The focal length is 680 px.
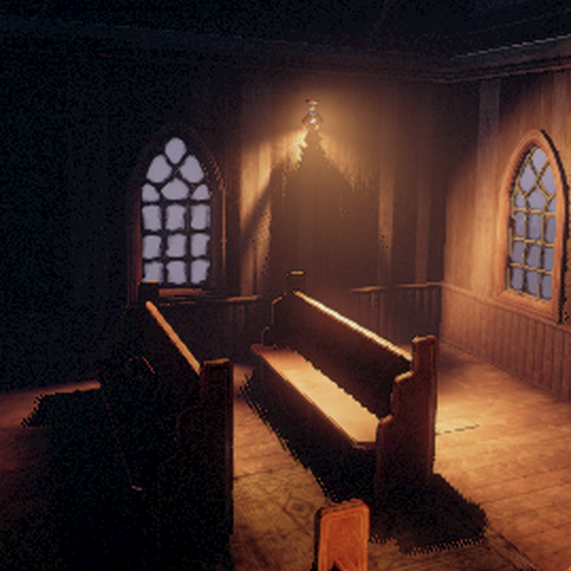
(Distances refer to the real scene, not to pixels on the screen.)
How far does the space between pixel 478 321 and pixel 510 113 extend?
282 cm

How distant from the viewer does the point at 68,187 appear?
796 centimetres

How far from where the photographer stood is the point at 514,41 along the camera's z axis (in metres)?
8.08

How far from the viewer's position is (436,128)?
9419 mm

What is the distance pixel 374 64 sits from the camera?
8808 mm

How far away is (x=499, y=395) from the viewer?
7839 millimetres

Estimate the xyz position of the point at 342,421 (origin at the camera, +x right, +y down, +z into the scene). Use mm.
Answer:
(517, 1129, 5865)

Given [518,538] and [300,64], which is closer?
[518,538]

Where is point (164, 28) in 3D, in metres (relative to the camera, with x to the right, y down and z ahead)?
(-1.38, -3.02, 7.86)

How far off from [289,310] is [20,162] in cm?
344

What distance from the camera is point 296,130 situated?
8.73 metres

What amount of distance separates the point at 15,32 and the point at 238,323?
423 cm

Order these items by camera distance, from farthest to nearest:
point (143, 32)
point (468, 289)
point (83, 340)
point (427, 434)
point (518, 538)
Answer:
point (468, 289)
point (83, 340)
point (143, 32)
point (427, 434)
point (518, 538)

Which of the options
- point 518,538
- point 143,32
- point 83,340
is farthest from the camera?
point 83,340

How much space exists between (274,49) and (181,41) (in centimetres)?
116

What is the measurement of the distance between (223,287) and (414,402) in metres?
3.83

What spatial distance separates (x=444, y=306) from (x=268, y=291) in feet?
8.91

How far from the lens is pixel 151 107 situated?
8067 mm

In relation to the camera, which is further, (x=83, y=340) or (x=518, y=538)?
(x=83, y=340)

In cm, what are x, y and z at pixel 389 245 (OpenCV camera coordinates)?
(151, -60, 953)

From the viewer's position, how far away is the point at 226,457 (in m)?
5.01

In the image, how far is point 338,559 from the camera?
295 cm

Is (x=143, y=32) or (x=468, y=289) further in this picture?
(x=468, y=289)
